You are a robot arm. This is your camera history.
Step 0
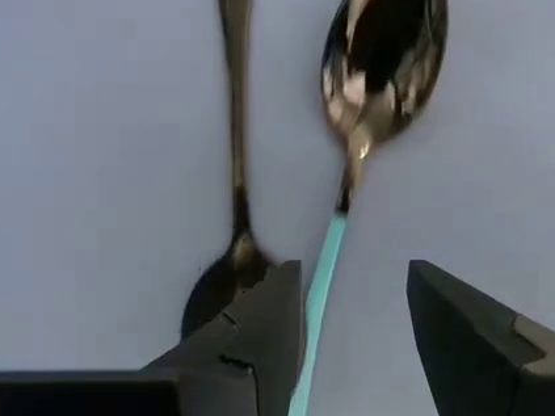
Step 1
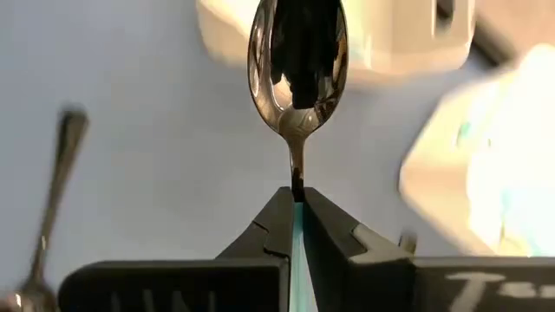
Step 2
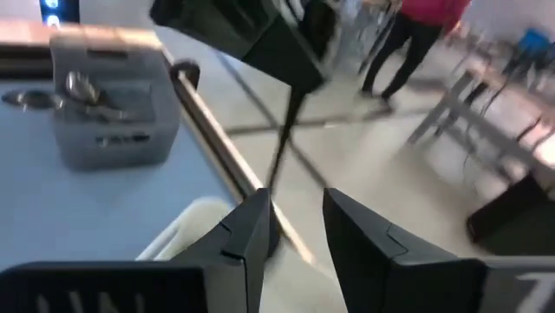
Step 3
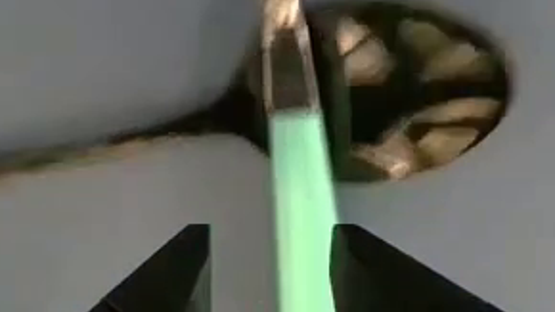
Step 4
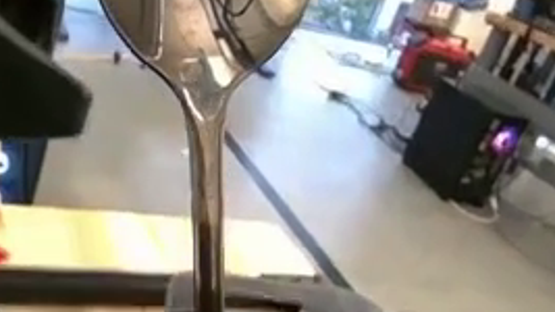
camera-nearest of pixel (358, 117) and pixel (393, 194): pixel (393, 194)
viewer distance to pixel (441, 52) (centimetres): 512.0
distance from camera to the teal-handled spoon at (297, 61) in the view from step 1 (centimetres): 9.8
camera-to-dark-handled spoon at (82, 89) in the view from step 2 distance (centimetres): 40.3
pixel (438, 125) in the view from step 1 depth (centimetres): 25.5
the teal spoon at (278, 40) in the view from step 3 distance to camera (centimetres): 12.0
